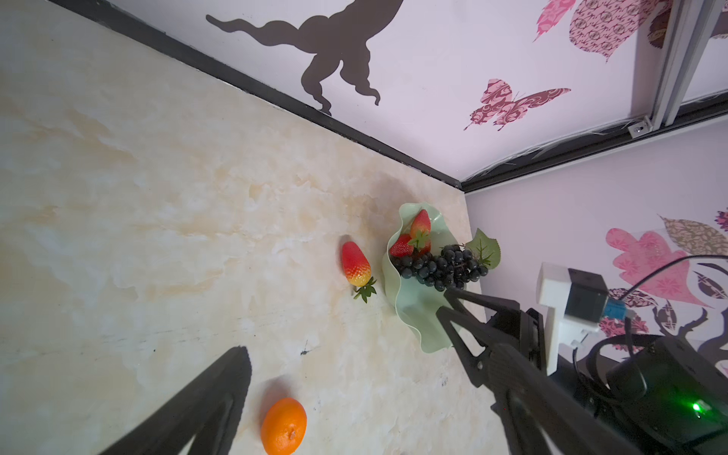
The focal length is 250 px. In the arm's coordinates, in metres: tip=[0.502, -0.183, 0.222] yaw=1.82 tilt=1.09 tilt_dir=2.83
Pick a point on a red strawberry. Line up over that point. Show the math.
Red strawberry: at (421, 228)
Going straight down, the gripper lands at: (200, 343)
Offset right in the image ~ 0.263 m
Offset up in the image ~ 0.150 m
Image right, in the arm's axes = (cos(yaw), sin(yaw)) = (cos(1.82), sin(1.82)) = (-0.247, 0.969)
Image up, in the arm's axes = (-sin(yaw), cos(yaw)) = (-0.969, -0.247)
Move = offset right * image right + offset up * image up = 0.263 * (-0.247, 0.969) + 0.150 * (-0.969, -0.247) = (-0.210, 0.218) m
New position = tip + move = (0.502, -0.183) + (-0.210, 0.218) = (0.292, 0.035) m
Distance to move = sqrt((-0.210)**2 + 0.218**2) = 0.303 m
Lined up before the move (within 0.02 m)? 0.303 >= 0.02, so no
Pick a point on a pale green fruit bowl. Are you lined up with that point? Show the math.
Pale green fruit bowl: at (415, 300)
Going straight down, the gripper lands at: (200, 343)
Offset right in the image ~ 0.338 m
Offset up in the image ~ 0.053 m
Image right, in the arm's axes = (cos(yaw), sin(yaw)) = (cos(1.82), sin(1.82)) = (-0.247, 0.969)
Image up, in the arm's axes = (-sin(yaw), cos(yaw)) = (-0.969, -0.247)
Move = offset right * image right + offset up * image up = 0.338 * (-0.247, 0.969) + 0.053 * (-0.969, -0.247) = (-0.135, 0.314) m
New position = tip + move = (0.502, -0.183) + (-0.135, 0.314) = (0.367, 0.131) m
Distance to move = sqrt((-0.135)**2 + 0.314**2) = 0.342 m
Lined up (within 0.02 m)? 0.342 >= 0.02, so no
